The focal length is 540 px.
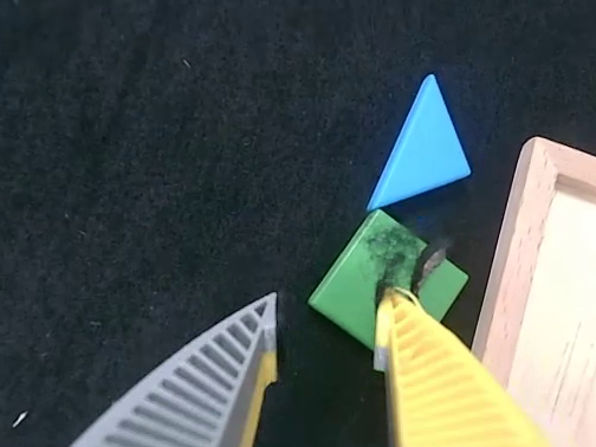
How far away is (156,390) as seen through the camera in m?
0.10

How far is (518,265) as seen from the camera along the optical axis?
0.16 m

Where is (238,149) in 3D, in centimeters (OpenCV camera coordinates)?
(-1.8, -2.2, 16.0)

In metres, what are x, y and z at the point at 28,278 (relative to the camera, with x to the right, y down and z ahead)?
(-0.074, 0.015, 0.150)

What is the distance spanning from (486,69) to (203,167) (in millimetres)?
94

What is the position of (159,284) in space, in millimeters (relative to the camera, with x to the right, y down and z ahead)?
(-39, 17, 154)

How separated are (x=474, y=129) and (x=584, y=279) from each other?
58 millimetres

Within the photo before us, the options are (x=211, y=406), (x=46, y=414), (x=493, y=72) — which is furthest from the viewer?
(x=493, y=72)

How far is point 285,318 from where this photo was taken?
156 mm

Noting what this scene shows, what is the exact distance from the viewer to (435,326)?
12.0 cm

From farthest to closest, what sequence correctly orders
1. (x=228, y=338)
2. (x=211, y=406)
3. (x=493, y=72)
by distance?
(x=493, y=72)
(x=228, y=338)
(x=211, y=406)

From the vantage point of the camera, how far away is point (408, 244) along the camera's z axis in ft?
0.51

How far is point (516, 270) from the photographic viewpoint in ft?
0.53

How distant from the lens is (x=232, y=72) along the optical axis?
0.16m

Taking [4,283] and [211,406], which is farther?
[4,283]

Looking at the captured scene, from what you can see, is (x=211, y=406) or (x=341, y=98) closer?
(x=211, y=406)

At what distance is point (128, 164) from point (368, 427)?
0.338 feet

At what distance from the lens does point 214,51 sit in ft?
0.53

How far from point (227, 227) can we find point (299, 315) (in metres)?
0.03

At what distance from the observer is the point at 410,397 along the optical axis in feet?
0.32

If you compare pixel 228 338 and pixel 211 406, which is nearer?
pixel 211 406

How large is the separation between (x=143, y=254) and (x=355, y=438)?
0.265 feet

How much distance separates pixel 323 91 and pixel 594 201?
93 millimetres
